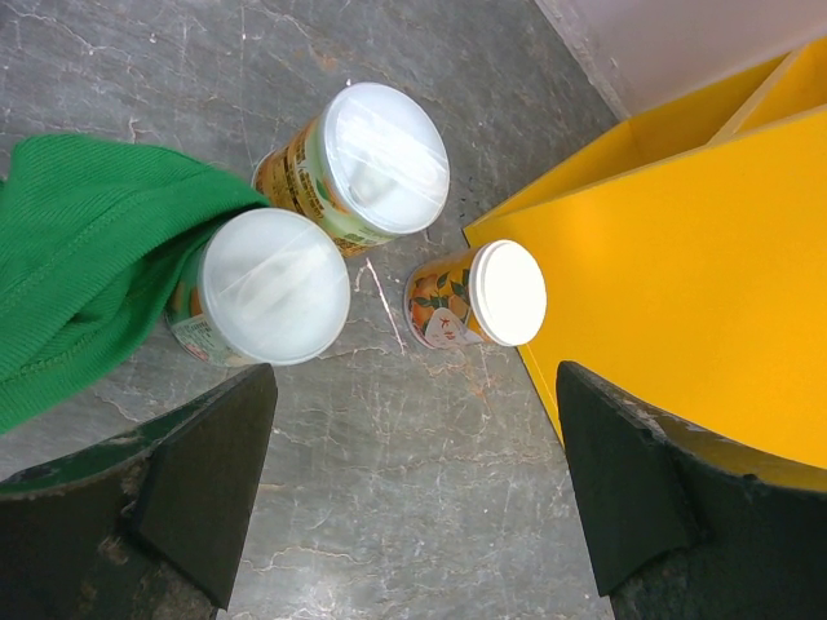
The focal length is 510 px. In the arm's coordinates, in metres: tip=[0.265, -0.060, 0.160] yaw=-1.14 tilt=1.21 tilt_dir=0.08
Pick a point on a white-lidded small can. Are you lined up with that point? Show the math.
White-lidded small can: at (363, 171)
Going straight down, the gripper lands at: (221, 391)
Gap right in the image: about 0.026 m
Gap up in the image: about 0.098 m
Image right, in the arm's axes = (cos(yaw), sin(yaw)) = (cos(-1.14), sin(-1.14)) = (0.418, -0.909)
Image up, in the arm's axes = (-sin(yaw), cos(yaw)) = (0.909, 0.418)
Move = gap right * image right + gap up * image up = 0.026 * (0.418, -0.909) + 0.098 * (0.909, 0.418) = (0.100, 0.017) m
New position = tip + move = (0.265, -0.060) + (0.100, 0.017) = (0.365, -0.043) m
Length of the move = sqrt(0.100^2 + 0.017^2) = 0.101 m
Lined up (within 0.02 m)? 0.101 >= 0.02, so no
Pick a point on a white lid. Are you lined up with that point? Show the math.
White lid: at (274, 283)
Going straight down, the gripper lands at: (221, 391)
Gap right in the image: about -0.007 m, after correcting for the viewing angle (in raw pixels, the point is right of the landing spot)
Gap up in the image: about 0.043 m
Image right, in the arm's axes = (cos(yaw), sin(yaw)) = (cos(-1.14), sin(-1.14)) = (0.418, -0.909)
Image up, in the arm's axes = (-sin(yaw), cos(yaw)) = (0.909, 0.418)
Move = gap right * image right + gap up * image up = -0.007 * (0.418, -0.909) + 0.043 * (0.909, 0.418) = (0.036, 0.024) m
New position = tip + move = (0.265, -0.060) + (0.036, 0.024) = (0.301, -0.036) m
Length of the move = sqrt(0.036^2 + 0.024^2) = 0.043 m
Lined up (within 0.02 m)? 0.043 >= 0.02, so no
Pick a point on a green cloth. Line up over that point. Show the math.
Green cloth: at (105, 220)
Going straight down, the gripper lands at: (221, 391)
Gap right in the image: about -0.067 m
Gap up in the image: about 0.064 m
Image right, in the arm's axes = (cos(yaw), sin(yaw)) = (cos(-1.14), sin(-1.14)) = (0.418, -0.909)
Image up, in the arm's axes = (-sin(yaw), cos(yaw)) = (0.909, 0.418)
Move = gap right * image right + gap up * image up = -0.067 * (0.418, -0.909) + 0.064 * (0.909, 0.418) = (0.030, 0.088) m
New position = tip + move = (0.265, -0.060) + (0.030, 0.088) = (0.295, 0.028) m
Length of the move = sqrt(0.030^2 + 0.088^2) = 0.093 m
Lined up before moving (within 0.02 m)? 0.093 >= 0.02, so no
